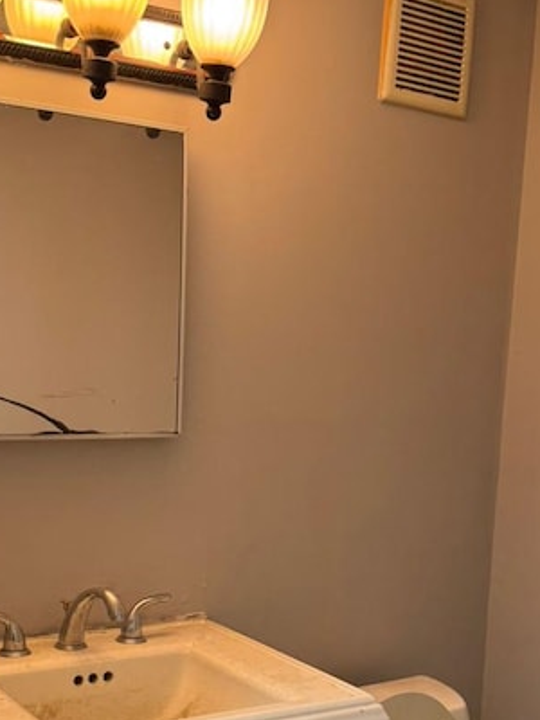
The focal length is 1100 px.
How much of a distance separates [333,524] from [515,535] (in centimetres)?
47

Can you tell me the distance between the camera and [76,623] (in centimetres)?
181

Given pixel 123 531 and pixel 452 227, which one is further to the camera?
pixel 452 227

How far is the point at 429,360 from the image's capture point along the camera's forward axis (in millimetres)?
2348

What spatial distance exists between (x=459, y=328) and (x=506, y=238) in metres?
0.23

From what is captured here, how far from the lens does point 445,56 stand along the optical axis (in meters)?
2.31

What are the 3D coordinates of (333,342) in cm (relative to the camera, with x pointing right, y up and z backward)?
(13, 3, -220)

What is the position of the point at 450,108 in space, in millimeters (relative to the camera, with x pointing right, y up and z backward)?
(364, 499, -2328)

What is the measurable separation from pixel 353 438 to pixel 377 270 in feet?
1.11

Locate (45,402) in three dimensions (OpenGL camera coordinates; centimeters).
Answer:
(-38, -7, -185)

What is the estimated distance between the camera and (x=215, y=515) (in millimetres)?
2067

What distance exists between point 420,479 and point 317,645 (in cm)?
42

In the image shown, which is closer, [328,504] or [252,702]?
[252,702]

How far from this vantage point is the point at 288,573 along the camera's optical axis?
2163 mm

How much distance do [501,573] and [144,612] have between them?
2.97ft

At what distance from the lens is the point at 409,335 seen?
2.31 meters

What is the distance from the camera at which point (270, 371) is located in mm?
2123

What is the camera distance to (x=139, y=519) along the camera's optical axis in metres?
1.98

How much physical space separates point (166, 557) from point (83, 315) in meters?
0.47

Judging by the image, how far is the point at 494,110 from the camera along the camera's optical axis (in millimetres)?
2418
